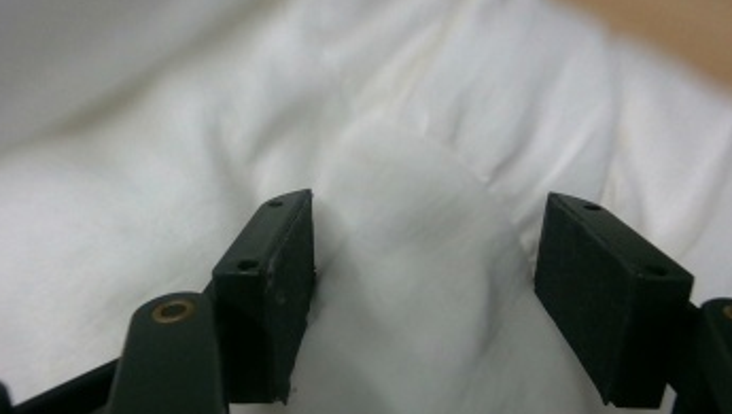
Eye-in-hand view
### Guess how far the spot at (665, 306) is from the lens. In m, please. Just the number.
0.073

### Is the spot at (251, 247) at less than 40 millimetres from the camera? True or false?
False

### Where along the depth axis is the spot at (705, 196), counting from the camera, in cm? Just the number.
15.2

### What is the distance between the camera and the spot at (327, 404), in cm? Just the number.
11.8

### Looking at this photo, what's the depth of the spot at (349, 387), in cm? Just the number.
12.2

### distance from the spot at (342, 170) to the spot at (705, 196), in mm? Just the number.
125

